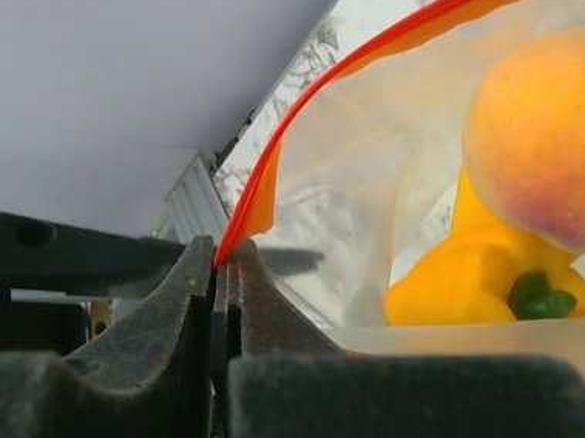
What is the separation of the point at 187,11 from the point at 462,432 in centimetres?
60.0

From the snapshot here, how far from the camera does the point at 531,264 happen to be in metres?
0.27

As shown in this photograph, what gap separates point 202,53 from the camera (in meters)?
0.63

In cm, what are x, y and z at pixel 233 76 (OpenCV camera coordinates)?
(-6.7, -16.1, 67.5)

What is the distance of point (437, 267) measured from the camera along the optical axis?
276 mm

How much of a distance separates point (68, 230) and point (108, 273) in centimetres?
1.6

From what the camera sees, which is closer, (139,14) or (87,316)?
(87,316)

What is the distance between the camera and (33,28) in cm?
52.9

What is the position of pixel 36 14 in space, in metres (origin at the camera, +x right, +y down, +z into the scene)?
(-0.231, -0.184, 0.520)

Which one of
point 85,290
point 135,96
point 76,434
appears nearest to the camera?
point 76,434

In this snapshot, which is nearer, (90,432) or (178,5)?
(90,432)

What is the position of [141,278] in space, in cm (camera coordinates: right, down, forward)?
(-4.2, 1.6, 16.8)

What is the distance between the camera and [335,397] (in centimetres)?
3.4

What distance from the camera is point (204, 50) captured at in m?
0.63

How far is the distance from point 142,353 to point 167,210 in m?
0.74

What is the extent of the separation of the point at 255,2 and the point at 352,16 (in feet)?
0.33

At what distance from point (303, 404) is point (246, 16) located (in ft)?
2.04

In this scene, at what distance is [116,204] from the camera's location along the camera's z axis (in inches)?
30.16

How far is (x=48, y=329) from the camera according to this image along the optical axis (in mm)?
191

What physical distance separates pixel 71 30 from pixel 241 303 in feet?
1.73

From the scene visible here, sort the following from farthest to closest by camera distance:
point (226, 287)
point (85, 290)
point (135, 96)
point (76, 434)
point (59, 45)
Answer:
1. point (135, 96)
2. point (59, 45)
3. point (85, 290)
4. point (226, 287)
5. point (76, 434)

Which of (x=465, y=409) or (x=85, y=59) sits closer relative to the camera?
(x=465, y=409)

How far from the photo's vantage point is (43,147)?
2.117ft
